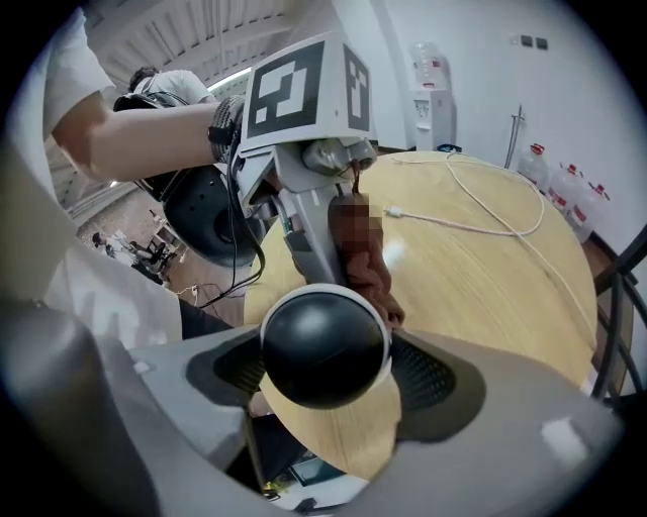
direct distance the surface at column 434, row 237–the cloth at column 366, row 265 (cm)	12.9
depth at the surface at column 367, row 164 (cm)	10.8
